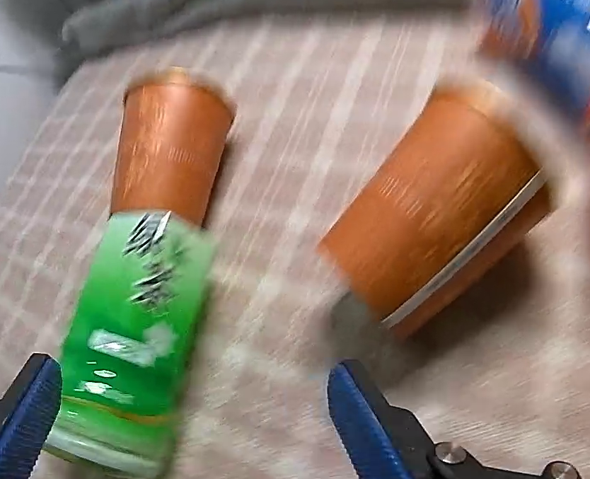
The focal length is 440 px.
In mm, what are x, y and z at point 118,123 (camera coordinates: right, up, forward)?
(-150, 103, 348)

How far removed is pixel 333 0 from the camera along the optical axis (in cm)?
30.0

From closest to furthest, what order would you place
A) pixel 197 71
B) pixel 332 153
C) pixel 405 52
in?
1. pixel 332 153
2. pixel 405 52
3. pixel 197 71

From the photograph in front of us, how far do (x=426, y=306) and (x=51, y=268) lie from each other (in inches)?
10.14

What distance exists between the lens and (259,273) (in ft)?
0.733

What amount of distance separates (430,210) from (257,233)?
11.4cm

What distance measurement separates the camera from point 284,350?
19.7 centimetres

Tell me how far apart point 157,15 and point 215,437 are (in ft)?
1.247

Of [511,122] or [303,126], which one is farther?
[303,126]

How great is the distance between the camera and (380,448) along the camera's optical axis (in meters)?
0.081

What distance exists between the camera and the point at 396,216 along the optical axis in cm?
14.8

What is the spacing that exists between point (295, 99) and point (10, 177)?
32.1 centimetres

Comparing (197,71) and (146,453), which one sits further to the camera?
(197,71)

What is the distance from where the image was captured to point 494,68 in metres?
0.238

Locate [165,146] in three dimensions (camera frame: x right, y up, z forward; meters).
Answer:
(-0.068, 0.050, 0.223)

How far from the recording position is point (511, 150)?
0.453 ft

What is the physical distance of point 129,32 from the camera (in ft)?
1.313

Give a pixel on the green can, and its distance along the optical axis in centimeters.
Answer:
[132, 341], 16.6 centimeters
